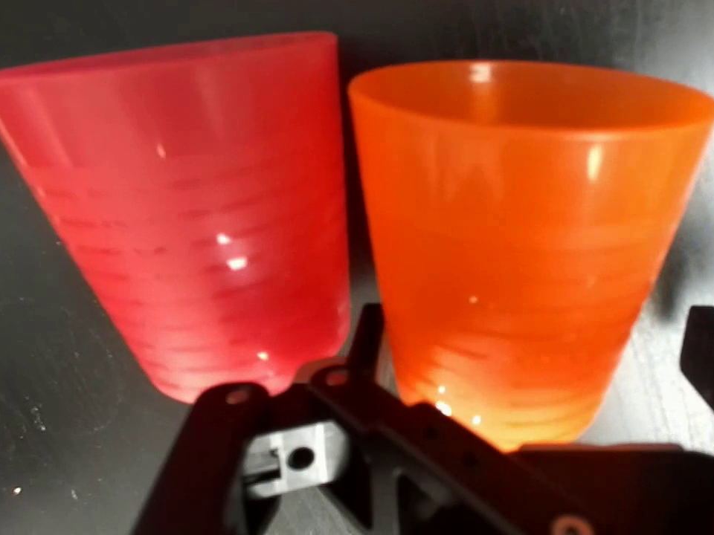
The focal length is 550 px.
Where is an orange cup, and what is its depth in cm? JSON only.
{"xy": [532, 158], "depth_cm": 9.0}
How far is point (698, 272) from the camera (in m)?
0.168
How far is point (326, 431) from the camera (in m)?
0.111
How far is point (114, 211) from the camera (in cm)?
11.0
